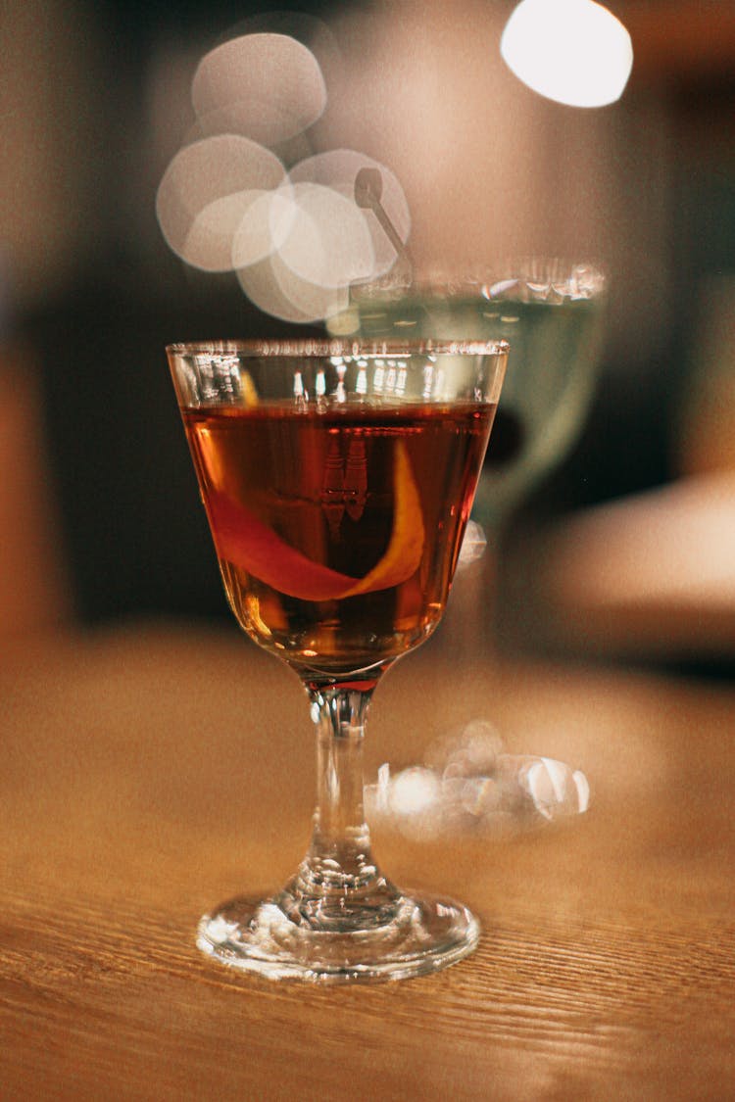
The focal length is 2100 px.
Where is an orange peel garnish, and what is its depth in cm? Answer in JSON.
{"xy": [304, 571], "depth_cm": 44.5}
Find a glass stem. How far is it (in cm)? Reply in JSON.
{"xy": [339, 819], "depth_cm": 45.8}
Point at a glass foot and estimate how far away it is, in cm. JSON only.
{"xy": [335, 945], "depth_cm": 43.8}
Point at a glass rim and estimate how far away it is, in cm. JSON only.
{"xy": [337, 347], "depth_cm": 43.6}
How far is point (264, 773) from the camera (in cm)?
58.0
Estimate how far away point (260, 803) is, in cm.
54.9
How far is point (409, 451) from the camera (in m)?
0.445
